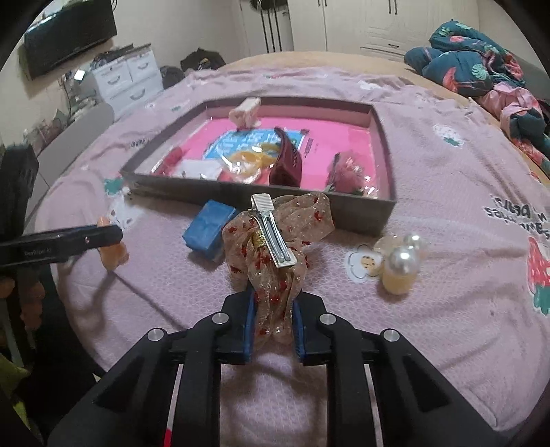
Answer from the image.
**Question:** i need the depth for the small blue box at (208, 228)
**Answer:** 154 mm

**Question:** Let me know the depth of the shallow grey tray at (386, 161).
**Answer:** 178 mm

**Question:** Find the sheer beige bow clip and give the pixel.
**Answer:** (275, 240)

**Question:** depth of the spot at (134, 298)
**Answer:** 145 mm

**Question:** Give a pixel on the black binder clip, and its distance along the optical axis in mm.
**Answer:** black binder clip not found

